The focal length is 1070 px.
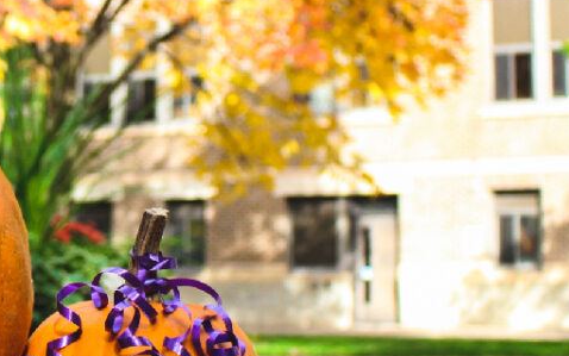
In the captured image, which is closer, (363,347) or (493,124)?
(363,347)

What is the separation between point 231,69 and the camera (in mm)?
13302

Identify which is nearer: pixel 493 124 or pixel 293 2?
pixel 293 2

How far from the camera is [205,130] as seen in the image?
14.8 m

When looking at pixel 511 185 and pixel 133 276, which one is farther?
pixel 511 185

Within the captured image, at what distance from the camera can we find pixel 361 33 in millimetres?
12292

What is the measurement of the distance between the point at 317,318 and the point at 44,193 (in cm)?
1797

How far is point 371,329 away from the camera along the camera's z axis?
22.7 metres

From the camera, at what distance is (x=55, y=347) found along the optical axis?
103 inches

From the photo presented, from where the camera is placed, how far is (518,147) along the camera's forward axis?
2284cm

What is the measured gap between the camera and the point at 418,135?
76.2 ft

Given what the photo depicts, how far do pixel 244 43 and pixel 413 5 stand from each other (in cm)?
222

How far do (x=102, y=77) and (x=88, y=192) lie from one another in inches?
715

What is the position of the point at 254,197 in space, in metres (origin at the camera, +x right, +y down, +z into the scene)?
(-0.69, 0.42, 23.93)

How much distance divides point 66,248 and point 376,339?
13482mm

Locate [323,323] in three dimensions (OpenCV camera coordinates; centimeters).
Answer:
(82, 313, 2329)

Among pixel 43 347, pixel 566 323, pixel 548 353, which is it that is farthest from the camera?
pixel 566 323

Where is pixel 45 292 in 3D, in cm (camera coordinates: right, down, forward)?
(-120, 58, 532)

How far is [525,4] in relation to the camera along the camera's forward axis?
2330 centimetres

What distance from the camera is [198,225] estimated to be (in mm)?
24509

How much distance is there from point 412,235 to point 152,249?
20.5m

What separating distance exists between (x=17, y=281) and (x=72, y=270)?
9.82 ft

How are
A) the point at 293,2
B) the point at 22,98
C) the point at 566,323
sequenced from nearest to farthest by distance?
the point at 22,98 < the point at 293,2 < the point at 566,323
